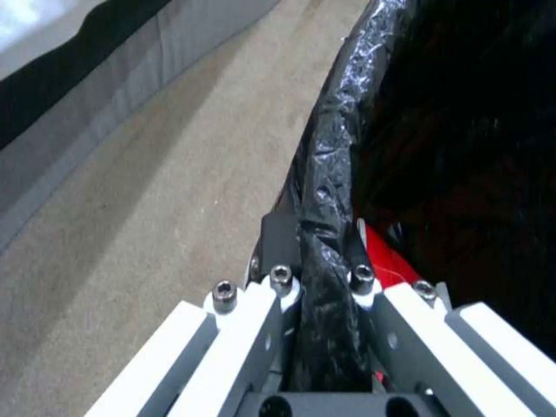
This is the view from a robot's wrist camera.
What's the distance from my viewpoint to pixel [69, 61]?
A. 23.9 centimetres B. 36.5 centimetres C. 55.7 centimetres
B
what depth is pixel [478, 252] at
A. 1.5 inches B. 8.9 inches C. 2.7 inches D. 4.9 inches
B
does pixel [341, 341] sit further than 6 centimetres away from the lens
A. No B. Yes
B
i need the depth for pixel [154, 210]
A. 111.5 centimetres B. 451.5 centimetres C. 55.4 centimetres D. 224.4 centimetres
C
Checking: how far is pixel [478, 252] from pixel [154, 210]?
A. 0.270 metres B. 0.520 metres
B
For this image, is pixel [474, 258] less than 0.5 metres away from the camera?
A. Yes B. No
A
